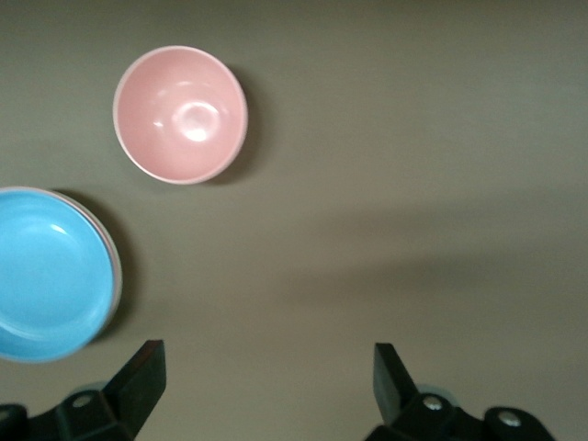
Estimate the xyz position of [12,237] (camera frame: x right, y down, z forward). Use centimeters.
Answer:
(-34.2, 1.9, 42.4)

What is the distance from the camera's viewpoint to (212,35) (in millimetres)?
398

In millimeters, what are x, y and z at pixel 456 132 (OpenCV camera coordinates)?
(181, -101, 401)

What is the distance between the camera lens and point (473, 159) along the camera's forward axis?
0.404 m

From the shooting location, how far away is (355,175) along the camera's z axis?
1.351 feet

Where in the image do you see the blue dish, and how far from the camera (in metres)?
(45, 276), 0.429 metres

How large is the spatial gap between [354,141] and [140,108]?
0.773 ft

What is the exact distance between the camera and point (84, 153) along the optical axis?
0.421 m

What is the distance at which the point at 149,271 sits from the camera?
43.7 cm

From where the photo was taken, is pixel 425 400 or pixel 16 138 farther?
pixel 16 138

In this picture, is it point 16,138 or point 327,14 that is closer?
point 327,14

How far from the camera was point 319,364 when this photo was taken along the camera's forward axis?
444 mm

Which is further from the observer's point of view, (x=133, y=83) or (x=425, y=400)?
(x=133, y=83)

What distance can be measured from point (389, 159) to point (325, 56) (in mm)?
136

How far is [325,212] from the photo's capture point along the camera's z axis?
0.419 metres

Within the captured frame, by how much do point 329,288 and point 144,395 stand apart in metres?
0.317

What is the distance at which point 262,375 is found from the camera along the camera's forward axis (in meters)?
0.450

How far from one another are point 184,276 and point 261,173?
0.158 metres
